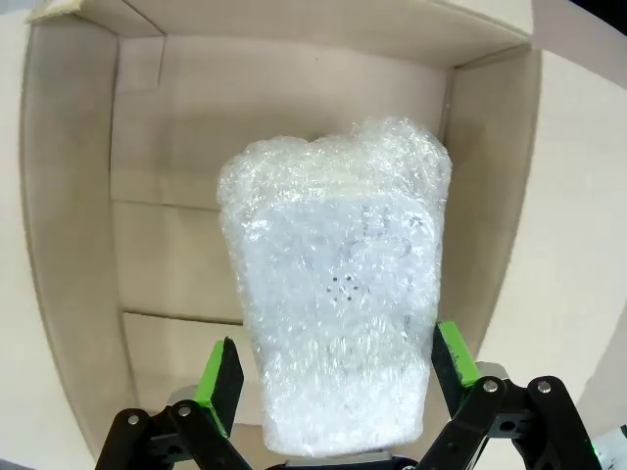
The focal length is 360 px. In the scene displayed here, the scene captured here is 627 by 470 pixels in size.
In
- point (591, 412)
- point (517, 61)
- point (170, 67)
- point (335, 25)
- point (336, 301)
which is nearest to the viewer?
point (336, 301)

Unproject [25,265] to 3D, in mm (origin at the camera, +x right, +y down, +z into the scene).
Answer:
(-156, 15, 148)

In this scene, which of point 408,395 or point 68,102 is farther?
point 68,102

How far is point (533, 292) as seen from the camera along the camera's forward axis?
0.168 meters

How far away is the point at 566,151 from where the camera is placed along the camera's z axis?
0.468ft

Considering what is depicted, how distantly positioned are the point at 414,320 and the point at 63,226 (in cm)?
20.2

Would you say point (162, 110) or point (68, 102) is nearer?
point (68, 102)

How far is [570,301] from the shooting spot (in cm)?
17.0

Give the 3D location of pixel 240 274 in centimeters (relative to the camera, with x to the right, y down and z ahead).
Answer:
(-2.5, 1.3, 12.4)

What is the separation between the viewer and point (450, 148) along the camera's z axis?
0.233 m

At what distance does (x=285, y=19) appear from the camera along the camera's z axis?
0.174 meters

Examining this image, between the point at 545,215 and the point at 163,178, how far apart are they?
0.245 m

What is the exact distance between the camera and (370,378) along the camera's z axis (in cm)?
13.4

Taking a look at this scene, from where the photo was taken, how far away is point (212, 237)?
10.09 inches

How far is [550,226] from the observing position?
0.156m

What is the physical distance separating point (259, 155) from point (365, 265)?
5.5cm

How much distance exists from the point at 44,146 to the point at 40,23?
0.222ft

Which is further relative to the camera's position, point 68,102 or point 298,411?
point 68,102

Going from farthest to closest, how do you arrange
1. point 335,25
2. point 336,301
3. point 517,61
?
point 335,25
point 517,61
point 336,301

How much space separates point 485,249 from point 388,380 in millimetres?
98

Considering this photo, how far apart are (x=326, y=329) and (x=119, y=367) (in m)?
0.237

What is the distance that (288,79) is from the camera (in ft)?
0.734

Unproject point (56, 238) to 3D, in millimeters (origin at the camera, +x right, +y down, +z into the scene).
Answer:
(-152, 0, 173)
